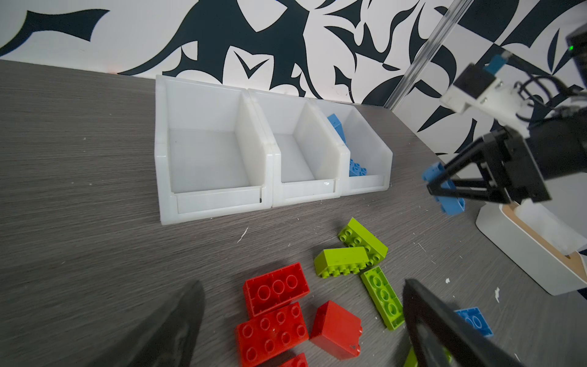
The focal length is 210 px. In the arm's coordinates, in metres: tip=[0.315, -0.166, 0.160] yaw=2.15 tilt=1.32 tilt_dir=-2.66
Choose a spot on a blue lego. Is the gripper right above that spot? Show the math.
Blue lego: at (451, 204)
Where the gripper would land: (247, 351)
Gap right in the picture ≈ 0.233 m
Gap up in the picture ≈ 0.144 m
Picture right, in the arm's axes = (cos(yaw), sin(yaw)) = (cos(2.15), sin(2.15)) = (-0.547, 0.837)
Picture up, in the arm's axes = (-sin(yaw), cos(yaw)) = (-0.837, -0.547)
Move = gap right × picture right + gap up × picture up = 0.233 × (-0.547, 0.837) + 0.144 × (-0.837, -0.547) = (-0.248, 0.116) m
Target = tip + move = (0.315, -0.166) + (-0.248, 0.116) = (0.067, -0.050) m
Length of the move = √((-0.248)² + 0.116²) = 0.274 m
Lined up (within 0.02 m)? 0.274 ≥ 0.02, so no
